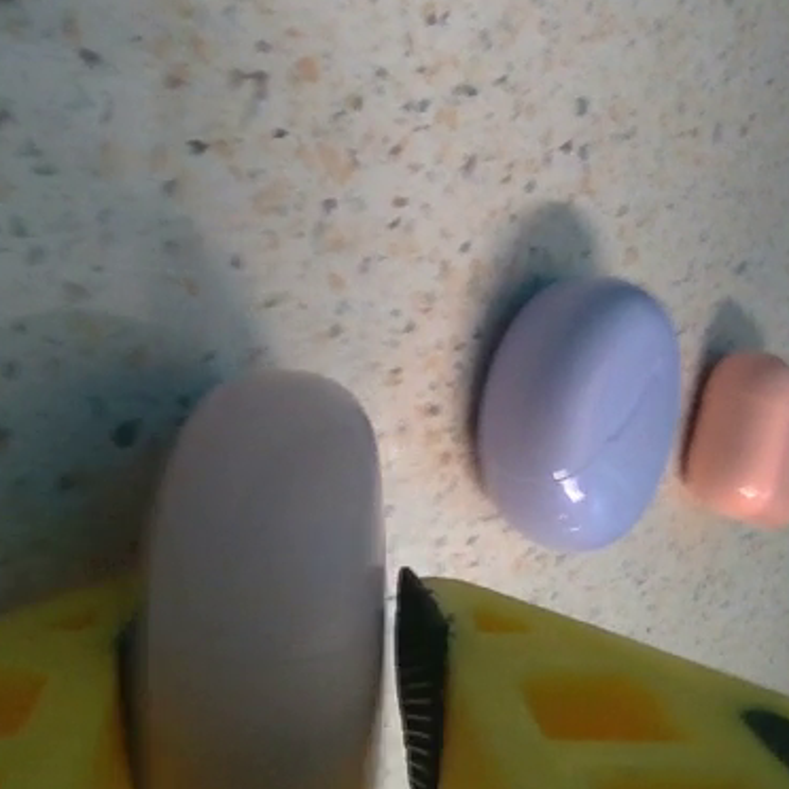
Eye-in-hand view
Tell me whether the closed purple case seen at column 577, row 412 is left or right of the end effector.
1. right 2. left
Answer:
1.
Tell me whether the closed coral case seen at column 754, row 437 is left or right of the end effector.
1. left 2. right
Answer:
2.
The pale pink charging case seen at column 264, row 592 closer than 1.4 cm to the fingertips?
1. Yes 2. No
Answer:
2.
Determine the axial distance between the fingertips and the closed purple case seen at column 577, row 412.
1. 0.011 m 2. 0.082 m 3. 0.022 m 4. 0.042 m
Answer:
4.
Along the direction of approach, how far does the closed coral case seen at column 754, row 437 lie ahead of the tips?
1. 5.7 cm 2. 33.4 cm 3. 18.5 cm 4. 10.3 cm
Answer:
4.
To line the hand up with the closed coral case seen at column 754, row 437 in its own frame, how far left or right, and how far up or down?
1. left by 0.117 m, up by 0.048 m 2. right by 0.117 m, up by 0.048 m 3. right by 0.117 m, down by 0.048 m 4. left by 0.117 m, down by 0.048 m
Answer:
3.
